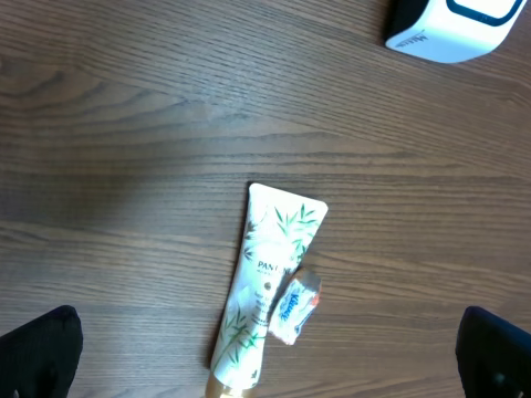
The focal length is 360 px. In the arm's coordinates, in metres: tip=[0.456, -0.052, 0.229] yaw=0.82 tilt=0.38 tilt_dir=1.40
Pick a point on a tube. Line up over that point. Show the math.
Tube: at (267, 275)
Spot straight below the gripper: (174, 174)
Gap right in the picture: about 0.072 m
Gap up in the picture: about -0.087 m
Picture right, in the arm's axes = (cos(yaw), sin(yaw)) = (cos(0.82), sin(0.82)) = (0.682, 0.731)
Picture up, in the arm's axes = (-sin(yaw), cos(yaw)) = (-0.731, 0.682)
Move = gap right * picture right + gap up * picture up = 0.072 * (0.682, 0.731) + (-0.087) * (-0.731, 0.682) = (0.113, -0.007) m
Target = tip + move = (0.456, -0.052) + (0.113, -0.007) = (0.569, -0.059) m
Distance to move = sqrt(0.113^2 + (-0.007)^2) = 0.113 m
Lined up to begin with (within 0.02 m)? 0.113 >= 0.02, so no
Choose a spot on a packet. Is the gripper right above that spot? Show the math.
Packet: at (295, 306)
Spot straight below the gripper: (174, 174)
Gap right in the picture: about 0.095 m
Gap up in the picture: about -0.115 m
Picture right, in the arm's axes = (cos(yaw), sin(yaw)) = (cos(0.82), sin(0.82)) = (0.682, 0.731)
Picture up, in the arm's axes = (-sin(yaw), cos(yaw)) = (-0.731, 0.682)
Move = gap right * picture right + gap up * picture up = 0.095 * (0.682, 0.731) + (-0.115) * (-0.731, 0.682) = (0.149, -0.009) m
Target = tip + move = (0.456, -0.052) + (0.149, -0.009) = (0.605, -0.061) m
Distance to move = sqrt(0.149^2 + (-0.009)^2) = 0.149 m
Lined up (within 0.02 m)? 0.149 >= 0.02, so no
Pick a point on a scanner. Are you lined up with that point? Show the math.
Scanner: at (455, 22)
Spot straight below the gripper: (174, 174)
Gap right in the picture: about 0.217 m
Gap up in the picture: about 0.126 m
Picture right, in the arm's axes = (cos(yaw), sin(yaw)) = (cos(0.82), sin(0.82)) = (0.682, 0.731)
Picture up, in the arm's axes = (-sin(yaw), cos(yaw)) = (-0.731, 0.682)
Move = gap right * picture right + gap up * picture up = 0.217 * (0.682, 0.731) + 0.126 * (-0.731, 0.682) = (0.056, 0.245) m
Target = tip + move = (0.456, -0.052) + (0.056, 0.245) = (0.512, 0.193) m
Distance to move = sqrt(0.056^2 + 0.245^2) = 0.251 m
Lined up (within 0.02 m)? 0.251 >= 0.02, so no
